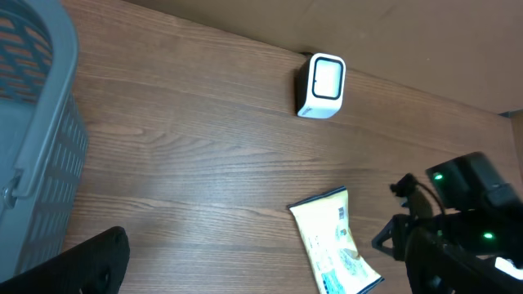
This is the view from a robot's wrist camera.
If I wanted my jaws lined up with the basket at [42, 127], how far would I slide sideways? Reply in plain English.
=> The left-right offset of the basket at [42, 127] with respect to the end effector is 16.2 centimeters to the left.
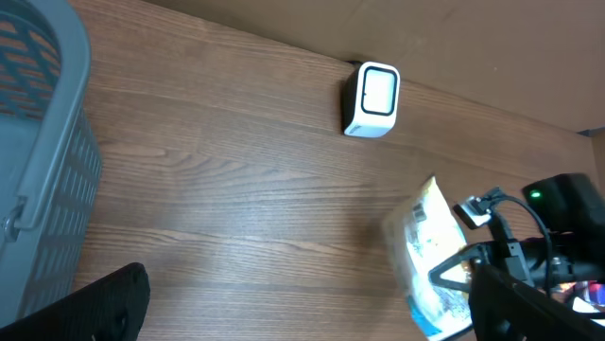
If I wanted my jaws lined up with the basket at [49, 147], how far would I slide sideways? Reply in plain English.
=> The left-right offset of the basket at [49, 147] with respect to the end effector is 16.2 centimeters to the left.
